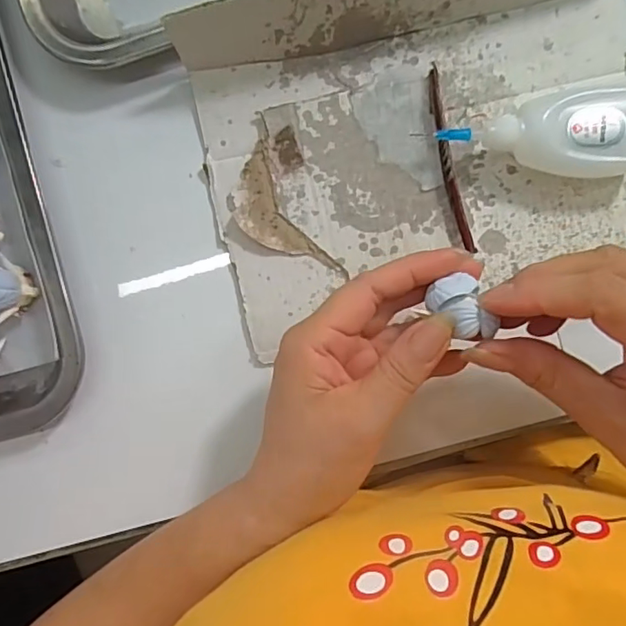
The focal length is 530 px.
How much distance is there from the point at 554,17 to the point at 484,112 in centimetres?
6.1

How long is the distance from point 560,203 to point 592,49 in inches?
3.26

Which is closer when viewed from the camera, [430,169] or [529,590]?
[529,590]

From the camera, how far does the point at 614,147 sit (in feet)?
0.848

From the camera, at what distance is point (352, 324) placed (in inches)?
8.94

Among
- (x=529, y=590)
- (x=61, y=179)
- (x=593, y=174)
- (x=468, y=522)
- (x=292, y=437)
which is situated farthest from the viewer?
(x=61, y=179)

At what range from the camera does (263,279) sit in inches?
11.67

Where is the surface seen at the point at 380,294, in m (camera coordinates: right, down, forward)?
(0.029, -0.008, 0.229)

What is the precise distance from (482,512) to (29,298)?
25.7 centimetres

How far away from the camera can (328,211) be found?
0.957 ft

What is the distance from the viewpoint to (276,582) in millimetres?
203

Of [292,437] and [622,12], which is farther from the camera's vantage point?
[622,12]

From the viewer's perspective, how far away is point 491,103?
0.290 m

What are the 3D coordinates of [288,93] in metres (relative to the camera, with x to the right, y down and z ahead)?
(-0.014, -0.121, 0.293)

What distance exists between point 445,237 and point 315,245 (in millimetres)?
70

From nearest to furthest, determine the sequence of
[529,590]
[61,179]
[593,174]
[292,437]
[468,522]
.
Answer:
[529,590] → [468,522] → [292,437] → [593,174] → [61,179]

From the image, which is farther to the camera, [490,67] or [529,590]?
[490,67]

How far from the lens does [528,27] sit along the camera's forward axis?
0.935 feet

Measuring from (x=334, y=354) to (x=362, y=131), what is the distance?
13.5 centimetres

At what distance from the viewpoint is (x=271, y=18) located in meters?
0.264

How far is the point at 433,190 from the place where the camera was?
289 millimetres

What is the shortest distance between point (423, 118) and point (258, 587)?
24.1 centimetres

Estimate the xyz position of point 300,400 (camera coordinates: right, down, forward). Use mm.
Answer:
(-5, 36, 221)
